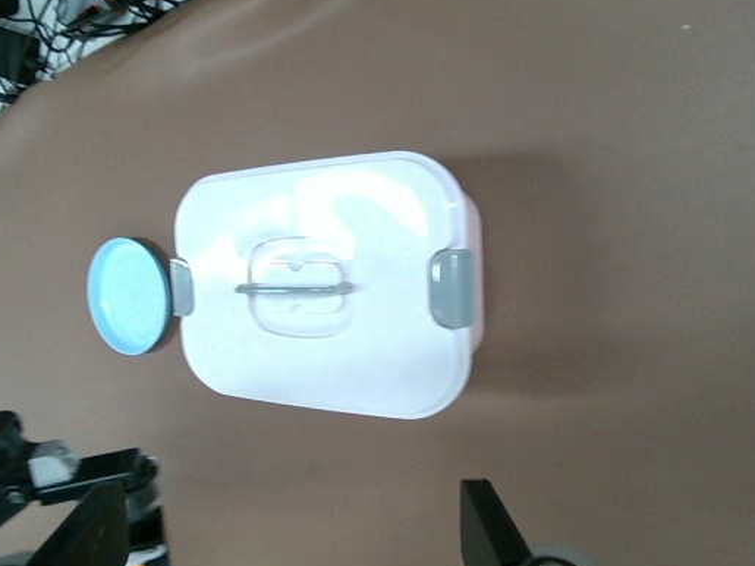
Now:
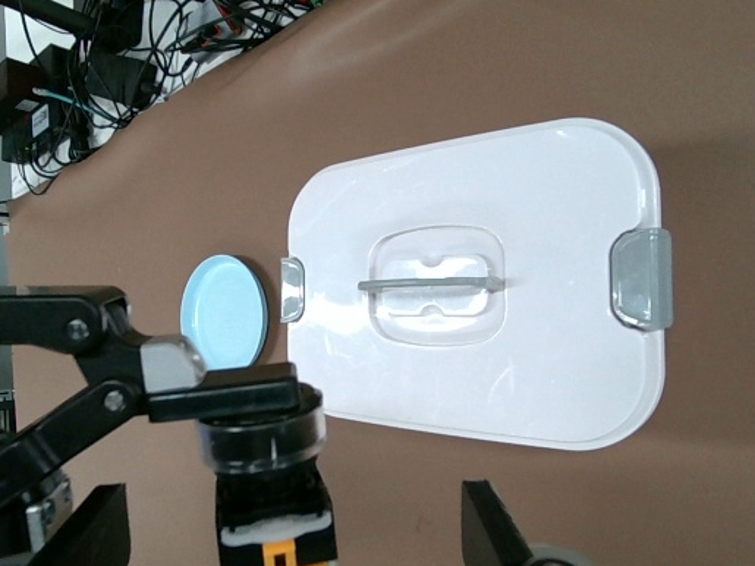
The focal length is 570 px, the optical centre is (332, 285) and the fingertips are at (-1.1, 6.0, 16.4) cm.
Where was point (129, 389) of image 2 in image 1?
[23, 488]
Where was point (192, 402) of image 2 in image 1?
[68, 490]
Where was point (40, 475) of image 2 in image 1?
out of view
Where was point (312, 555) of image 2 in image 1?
out of view
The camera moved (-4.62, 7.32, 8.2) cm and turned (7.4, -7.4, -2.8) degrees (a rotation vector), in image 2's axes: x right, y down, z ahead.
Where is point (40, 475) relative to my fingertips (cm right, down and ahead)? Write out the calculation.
In image 1: out of view, so can't triangulate
Estimated depth ≈ 15.0 cm
Right of the camera ≈ -7.8 cm
Down from the camera ≈ 5.1 cm
Offset = (right, down, depth) - fingertips = (-7.8, 5.1, 15.0) - (-1.1, 6.0, 16.4) = (-6.7, -0.9, -1.4) cm
Between the fingers? no
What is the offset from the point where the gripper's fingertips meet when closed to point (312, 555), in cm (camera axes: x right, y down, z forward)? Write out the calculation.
In image 1: out of view, so can't triangulate
Estimated depth ≈ 14.8 cm
Right of the camera = (x - centre x) * depth / focal length = (312 - 332) * 14.8 / 570 = -0.5 cm
Down from the camera = (y - centre y) * depth / focal length = (555 - 285) * 14.8 / 570 = 7.0 cm
Offset = (right, down, depth) - fingertips = (-0.5, 7.0, 14.8) - (-1.1, 6.0, 16.4) = (0.6, 1.0, -1.6) cm
Between the fingers? yes
